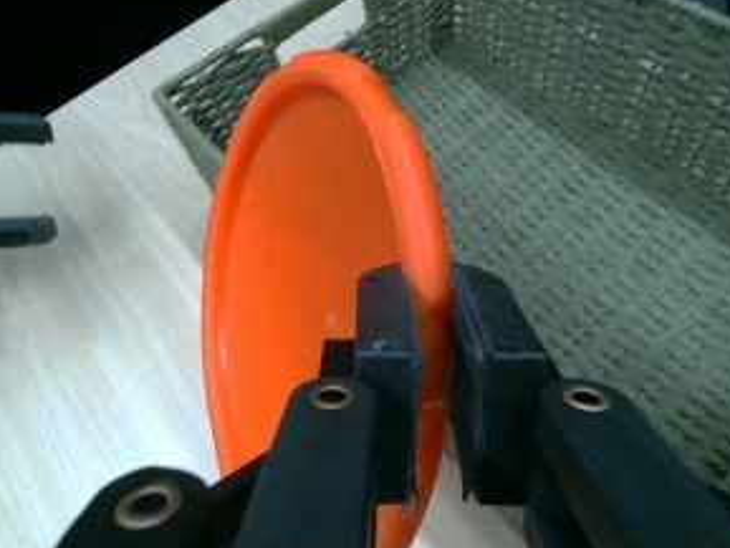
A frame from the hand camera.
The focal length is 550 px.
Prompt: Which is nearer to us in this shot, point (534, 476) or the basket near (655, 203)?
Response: Point (534, 476).

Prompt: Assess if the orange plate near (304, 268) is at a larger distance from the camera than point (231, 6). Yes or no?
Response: No.

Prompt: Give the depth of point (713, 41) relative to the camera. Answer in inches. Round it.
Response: Approx. 12 inches.

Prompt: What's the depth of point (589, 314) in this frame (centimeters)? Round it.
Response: Approx. 35 centimeters.

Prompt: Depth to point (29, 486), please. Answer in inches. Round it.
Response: Approx. 14 inches.

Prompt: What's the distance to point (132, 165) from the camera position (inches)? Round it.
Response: Approx. 19 inches.

